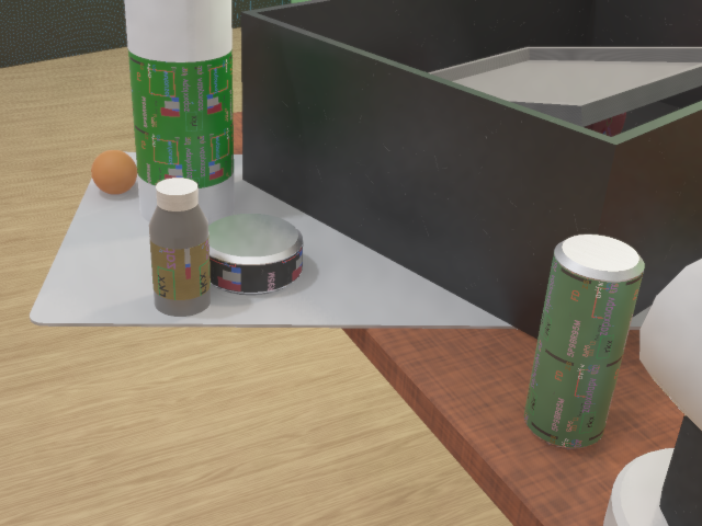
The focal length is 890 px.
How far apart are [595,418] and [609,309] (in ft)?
0.272

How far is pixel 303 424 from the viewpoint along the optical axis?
6.035 feet

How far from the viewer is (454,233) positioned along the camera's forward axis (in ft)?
2.330

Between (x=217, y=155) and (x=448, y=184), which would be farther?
(x=217, y=155)

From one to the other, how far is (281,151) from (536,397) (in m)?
0.383

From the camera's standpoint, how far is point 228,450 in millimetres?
1759

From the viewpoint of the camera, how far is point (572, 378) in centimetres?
54.5

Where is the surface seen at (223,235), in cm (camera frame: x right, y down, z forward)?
(-10.4, -2.3, 72.8)

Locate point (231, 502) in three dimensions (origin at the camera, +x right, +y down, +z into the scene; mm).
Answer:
(-219, 441, 1639)

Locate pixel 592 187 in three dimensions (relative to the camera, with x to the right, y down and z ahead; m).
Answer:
(0.164, -0.051, 0.601)

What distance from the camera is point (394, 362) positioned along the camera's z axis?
65.5cm

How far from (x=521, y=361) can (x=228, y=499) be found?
3.639 feet

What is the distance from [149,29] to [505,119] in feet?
0.979

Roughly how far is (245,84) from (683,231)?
16.58 inches

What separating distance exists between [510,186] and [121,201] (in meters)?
0.391

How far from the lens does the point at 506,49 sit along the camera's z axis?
1.117m

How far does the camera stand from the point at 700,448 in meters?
0.442

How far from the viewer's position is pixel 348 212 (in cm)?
79.9

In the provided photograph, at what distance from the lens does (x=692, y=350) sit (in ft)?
1.401

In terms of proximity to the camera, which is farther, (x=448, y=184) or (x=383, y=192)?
(x=383, y=192)
